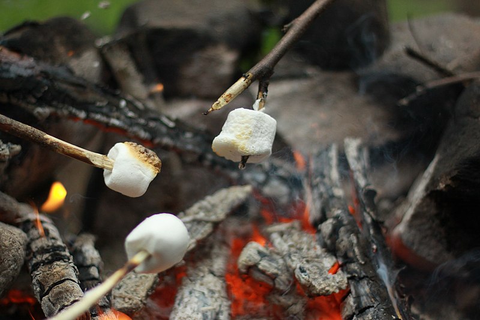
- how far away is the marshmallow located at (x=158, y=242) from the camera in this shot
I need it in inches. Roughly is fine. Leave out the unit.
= 10
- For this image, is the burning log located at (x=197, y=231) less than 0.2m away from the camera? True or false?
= False
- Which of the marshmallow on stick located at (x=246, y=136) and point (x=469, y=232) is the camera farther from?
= point (x=469, y=232)
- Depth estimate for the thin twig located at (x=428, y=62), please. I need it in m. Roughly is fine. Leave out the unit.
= 0.43
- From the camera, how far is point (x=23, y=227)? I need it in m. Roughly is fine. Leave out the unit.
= 0.33
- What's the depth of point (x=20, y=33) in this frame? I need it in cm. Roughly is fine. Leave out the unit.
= 39
